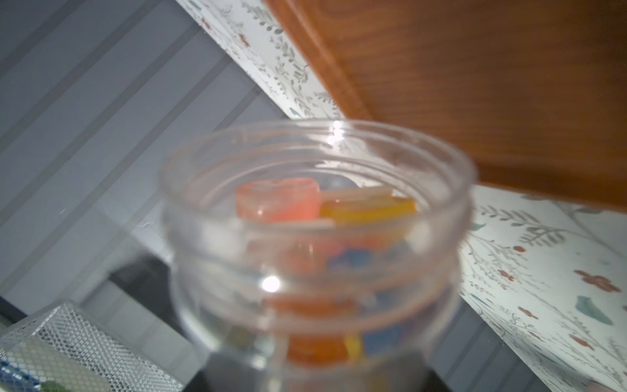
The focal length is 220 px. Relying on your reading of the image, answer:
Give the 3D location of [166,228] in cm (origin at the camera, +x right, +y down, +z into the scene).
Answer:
(-20.5, 4.4, 30.7)

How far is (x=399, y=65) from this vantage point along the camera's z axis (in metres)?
0.109

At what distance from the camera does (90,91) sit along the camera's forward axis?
0.951ft

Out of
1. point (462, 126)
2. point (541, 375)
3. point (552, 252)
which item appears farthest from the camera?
point (541, 375)

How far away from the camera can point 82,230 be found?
0.294 metres

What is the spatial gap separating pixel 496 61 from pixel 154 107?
14.61 inches

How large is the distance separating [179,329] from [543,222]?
417 millimetres

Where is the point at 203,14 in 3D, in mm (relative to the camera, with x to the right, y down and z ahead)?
(-129, -199, 259)

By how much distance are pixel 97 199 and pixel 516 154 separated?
1.417 ft

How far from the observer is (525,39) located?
68mm

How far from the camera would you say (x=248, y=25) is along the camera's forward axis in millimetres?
200

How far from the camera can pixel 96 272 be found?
299 mm

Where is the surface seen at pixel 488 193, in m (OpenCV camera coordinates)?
(0.111, -0.001, 0.140)

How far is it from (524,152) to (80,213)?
0.451m

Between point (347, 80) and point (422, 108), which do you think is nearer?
point (422, 108)

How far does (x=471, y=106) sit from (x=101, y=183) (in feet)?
1.339

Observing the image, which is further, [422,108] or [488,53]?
[422,108]

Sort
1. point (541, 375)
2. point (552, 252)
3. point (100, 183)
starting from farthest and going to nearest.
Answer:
point (541, 375)
point (100, 183)
point (552, 252)

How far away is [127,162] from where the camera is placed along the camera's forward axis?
0.301m

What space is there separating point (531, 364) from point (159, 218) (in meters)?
0.659

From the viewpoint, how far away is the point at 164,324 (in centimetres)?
31.7

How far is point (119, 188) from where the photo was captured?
300 mm
